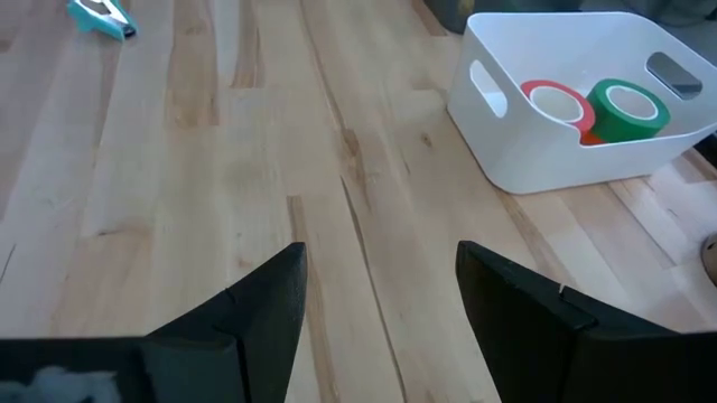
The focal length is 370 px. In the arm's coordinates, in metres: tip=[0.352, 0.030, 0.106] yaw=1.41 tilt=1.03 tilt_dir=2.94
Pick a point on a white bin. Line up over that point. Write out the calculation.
White bin: at (527, 157)
Going straight down, the gripper lands at: (360, 367)
Gap right in the image ≈ 0.117 m
Gap up in the image ≈ 0.132 m
Image right, in the arm's axes = (cos(yaw), sin(yaw)) = (cos(1.41), sin(1.41)) = (0.160, 0.987)
Image up, in the arm's axes = (-sin(yaw), cos(yaw)) = (-0.987, 0.160)
Move = gap right · image right + gap up · image up = 0.117 · (0.160, 0.987) + 0.132 · (-0.987, 0.160) = (-0.112, 0.137) m
Goal = tip + move = (0.352, 0.030) + (-0.112, 0.137) = (0.240, 0.167) m
Distance to move = √((-0.112)² + 0.137²) = 0.177 m
Lined up to begin with (within 0.02 m)? 0.177 ≥ 0.02, so no
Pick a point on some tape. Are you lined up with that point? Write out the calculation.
Tape: at (557, 105)
Going straight down, the gripper lands at: (360, 367)
Gap right in the image ≈ 0.157 m
Gap up in the image ≈ 0.189 m
Image right, in the arm's axes = (cos(yaw), sin(yaw)) = (cos(1.41), sin(1.41)) = (0.160, 0.987)
Image up, in the arm's axes = (-sin(yaw), cos(yaw)) = (-0.987, 0.160)
Move = gap right · image right + gap up · image up = 0.157 · (0.160, 0.987) + 0.189 · (-0.987, 0.160) = (-0.161, 0.185) m
Goal = tip + move = (0.352, 0.030) + (-0.161, 0.185) = (0.191, 0.215) m
Distance to move = √((-0.161)² + 0.185²) = 0.245 m
Lined up (within 0.02 m)? 0.245 ≥ 0.02, so no
